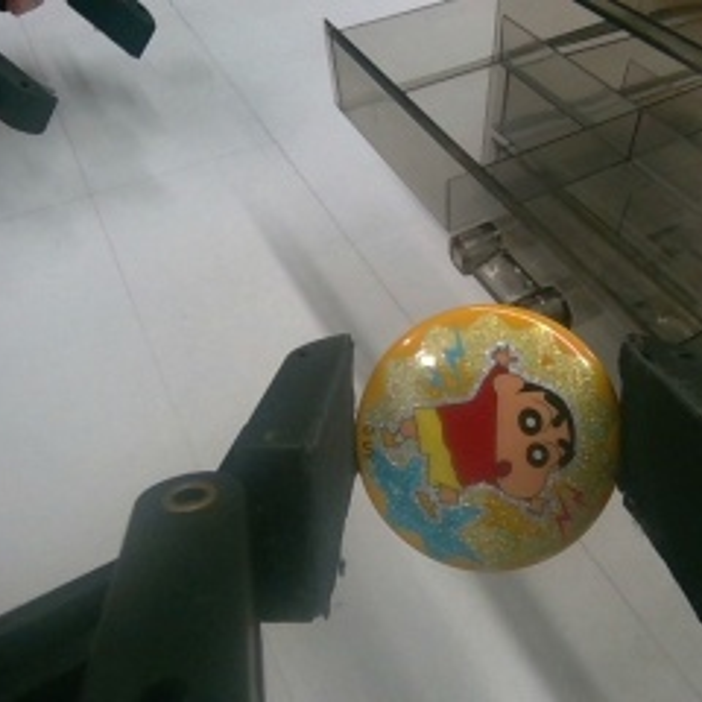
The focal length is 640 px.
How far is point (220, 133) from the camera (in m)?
0.330
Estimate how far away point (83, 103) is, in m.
0.346
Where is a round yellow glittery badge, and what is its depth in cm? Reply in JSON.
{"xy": [487, 422], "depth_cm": 8.5}
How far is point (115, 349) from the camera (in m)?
0.237
